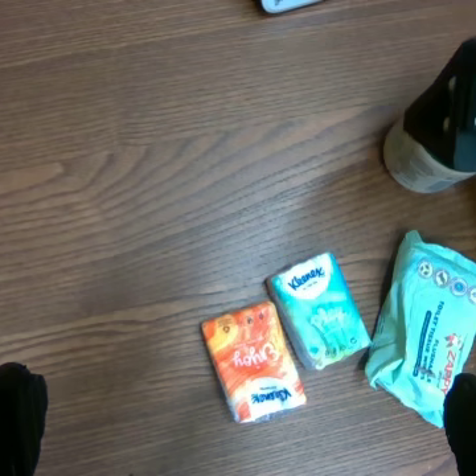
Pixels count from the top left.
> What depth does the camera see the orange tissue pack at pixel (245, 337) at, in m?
0.292 m.
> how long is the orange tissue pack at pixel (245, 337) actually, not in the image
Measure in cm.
7.4 cm.
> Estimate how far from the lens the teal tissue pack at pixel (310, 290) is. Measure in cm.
30.3 cm.
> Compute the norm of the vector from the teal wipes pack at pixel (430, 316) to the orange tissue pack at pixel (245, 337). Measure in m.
0.138 m.
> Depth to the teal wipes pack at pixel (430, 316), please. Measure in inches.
12.4 in.
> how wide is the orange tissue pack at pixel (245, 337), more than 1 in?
Yep.
